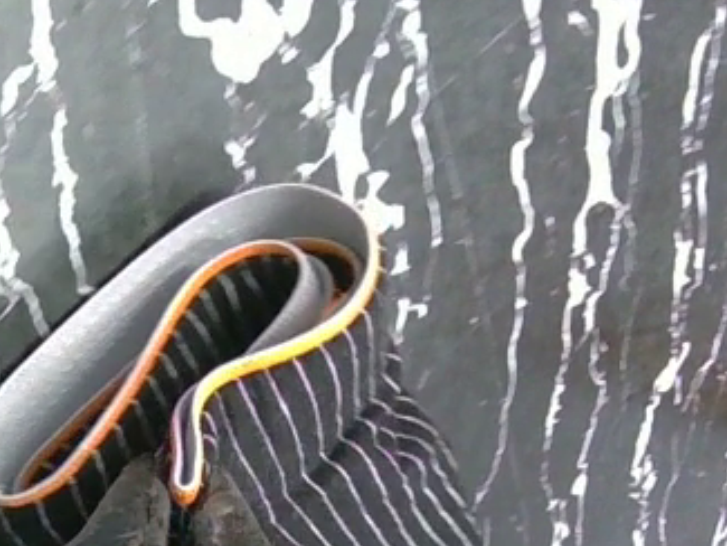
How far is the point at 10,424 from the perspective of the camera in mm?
149

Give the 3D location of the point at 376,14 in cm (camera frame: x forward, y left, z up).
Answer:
(20.2, -0.2, 5.1)

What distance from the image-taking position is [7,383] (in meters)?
0.148

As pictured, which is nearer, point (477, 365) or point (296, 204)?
point (296, 204)

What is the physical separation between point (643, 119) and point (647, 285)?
0.180 feet

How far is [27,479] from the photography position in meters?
0.150

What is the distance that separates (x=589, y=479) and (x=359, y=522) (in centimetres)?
13.9

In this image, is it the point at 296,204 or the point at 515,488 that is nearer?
the point at 296,204

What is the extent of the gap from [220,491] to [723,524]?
356 millimetres

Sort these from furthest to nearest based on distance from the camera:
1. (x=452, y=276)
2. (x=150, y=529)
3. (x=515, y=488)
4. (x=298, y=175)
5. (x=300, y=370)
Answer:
(x=515, y=488) → (x=452, y=276) → (x=298, y=175) → (x=300, y=370) → (x=150, y=529)

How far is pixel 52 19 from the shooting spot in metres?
0.146

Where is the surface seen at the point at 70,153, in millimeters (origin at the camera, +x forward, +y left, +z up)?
(152, 47, 19)

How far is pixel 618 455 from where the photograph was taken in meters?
0.334

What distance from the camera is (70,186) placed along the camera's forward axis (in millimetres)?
153

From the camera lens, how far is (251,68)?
179 mm

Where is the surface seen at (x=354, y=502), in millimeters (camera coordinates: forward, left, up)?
(203, 2, -48)

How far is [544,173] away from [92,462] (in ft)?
0.502

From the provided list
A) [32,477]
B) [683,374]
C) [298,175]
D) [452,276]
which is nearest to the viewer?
[32,477]

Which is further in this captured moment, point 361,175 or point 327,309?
point 361,175

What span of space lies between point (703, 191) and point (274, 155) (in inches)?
7.69

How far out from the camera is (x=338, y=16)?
0.636 feet

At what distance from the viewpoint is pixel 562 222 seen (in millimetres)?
274

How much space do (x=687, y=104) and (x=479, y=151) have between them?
4.17 inches
